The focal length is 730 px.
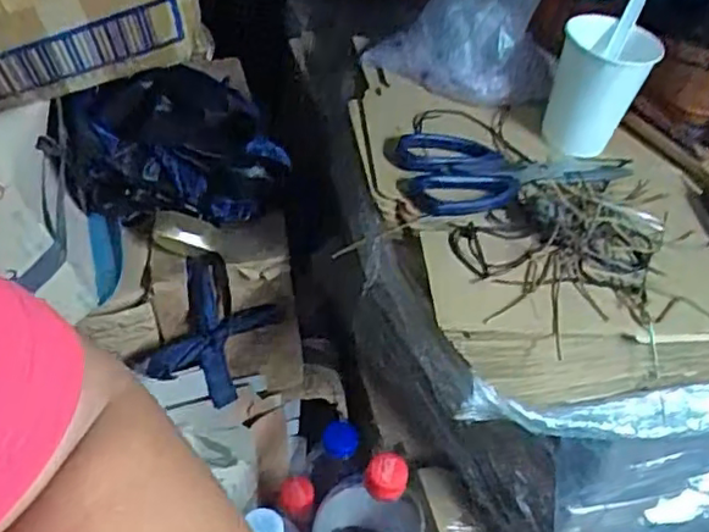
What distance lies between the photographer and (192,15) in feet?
1.564

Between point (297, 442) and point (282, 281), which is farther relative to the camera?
point (297, 442)

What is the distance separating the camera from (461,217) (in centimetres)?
48.1

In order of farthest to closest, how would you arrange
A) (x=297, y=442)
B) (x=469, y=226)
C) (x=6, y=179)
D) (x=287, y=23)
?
(x=287, y=23) > (x=297, y=442) > (x=469, y=226) > (x=6, y=179)

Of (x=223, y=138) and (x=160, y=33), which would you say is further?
(x=223, y=138)

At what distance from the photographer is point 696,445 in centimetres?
47.0

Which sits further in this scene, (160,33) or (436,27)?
(436,27)

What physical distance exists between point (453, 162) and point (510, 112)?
11.2 cm

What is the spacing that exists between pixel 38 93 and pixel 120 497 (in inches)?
12.48

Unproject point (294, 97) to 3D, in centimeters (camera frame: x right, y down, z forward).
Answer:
(-5.1, -14.3, 62.0)

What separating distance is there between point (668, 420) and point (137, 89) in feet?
1.388

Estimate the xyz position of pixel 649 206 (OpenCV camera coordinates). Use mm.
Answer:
(213, -43, 527)

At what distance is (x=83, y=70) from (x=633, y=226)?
374 mm

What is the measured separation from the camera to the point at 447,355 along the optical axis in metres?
0.432

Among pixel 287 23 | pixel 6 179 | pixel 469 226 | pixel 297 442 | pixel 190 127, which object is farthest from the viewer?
pixel 287 23

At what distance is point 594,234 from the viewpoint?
47.5 cm

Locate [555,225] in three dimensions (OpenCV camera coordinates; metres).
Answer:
(0.131, -0.027, 0.475)

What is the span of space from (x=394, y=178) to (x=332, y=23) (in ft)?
1.249

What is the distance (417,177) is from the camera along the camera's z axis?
1.650 feet

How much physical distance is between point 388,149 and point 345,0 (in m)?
0.337

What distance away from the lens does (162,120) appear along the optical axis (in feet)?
1.756

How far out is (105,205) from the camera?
0.575 metres

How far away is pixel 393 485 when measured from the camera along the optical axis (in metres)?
0.520
